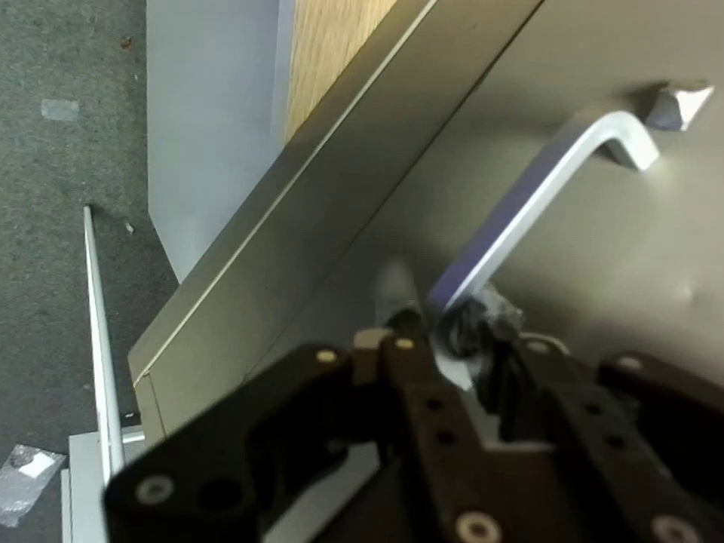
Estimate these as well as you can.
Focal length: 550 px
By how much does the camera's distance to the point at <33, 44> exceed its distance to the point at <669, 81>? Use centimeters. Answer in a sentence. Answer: Depth-wise, the point at <33, 44> exceeds the point at <669, 81> by 85.7 cm.
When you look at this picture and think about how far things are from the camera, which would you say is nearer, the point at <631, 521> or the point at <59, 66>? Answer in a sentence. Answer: The point at <631, 521> and the point at <59, 66> differ in depth, and the closer of them is the point at <631, 521>.
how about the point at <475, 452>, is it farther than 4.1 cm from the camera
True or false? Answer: True.
